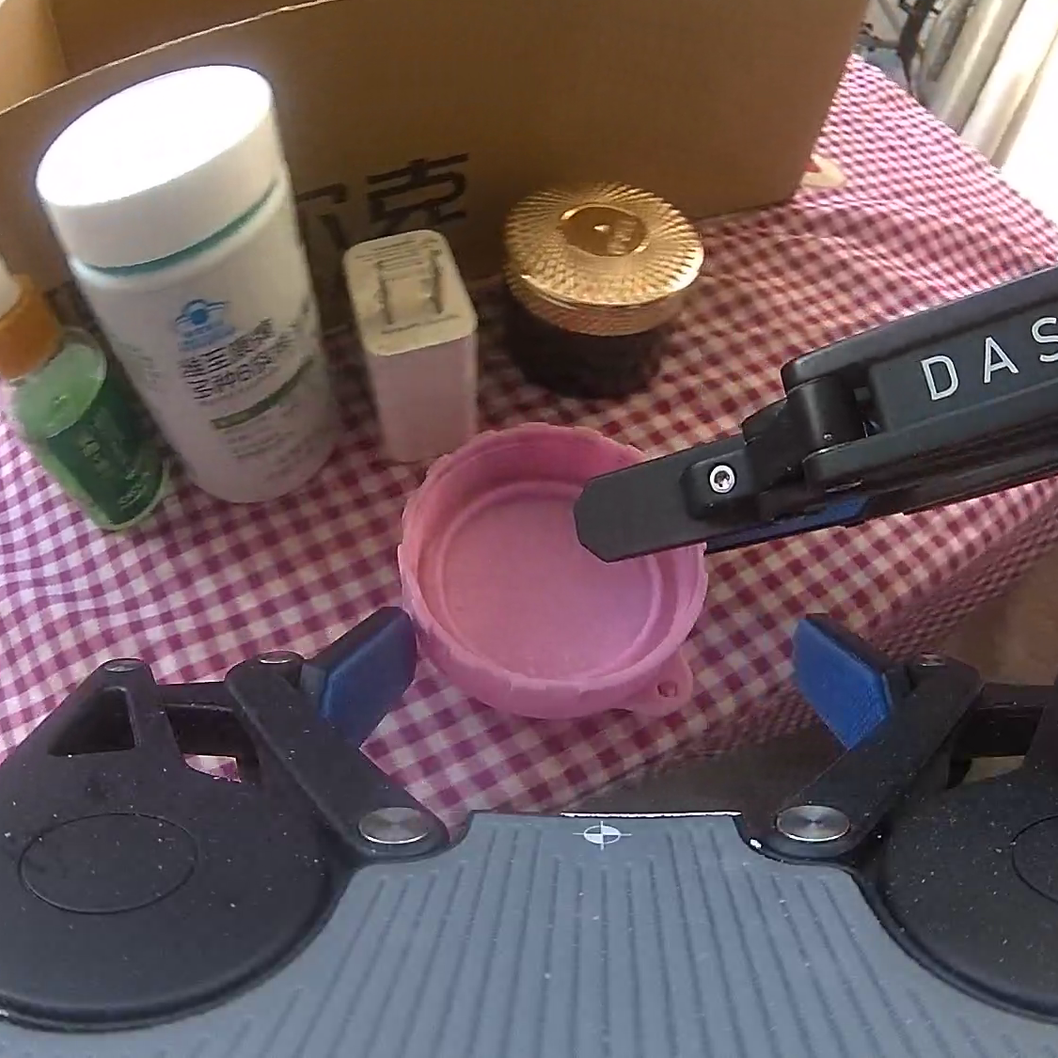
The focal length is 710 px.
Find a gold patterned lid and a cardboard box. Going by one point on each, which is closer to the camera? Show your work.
Gold patterned lid: at (600, 258), depth: about 18.0 cm
Cardboard box: at (464, 32), depth: about 14.8 cm
Depths: 14.8 < 18.0
Closer: cardboard box
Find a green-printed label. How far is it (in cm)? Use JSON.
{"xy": [109, 452], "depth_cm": 14.4}
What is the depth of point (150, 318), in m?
0.112
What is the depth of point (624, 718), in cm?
15.5
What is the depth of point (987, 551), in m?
0.200
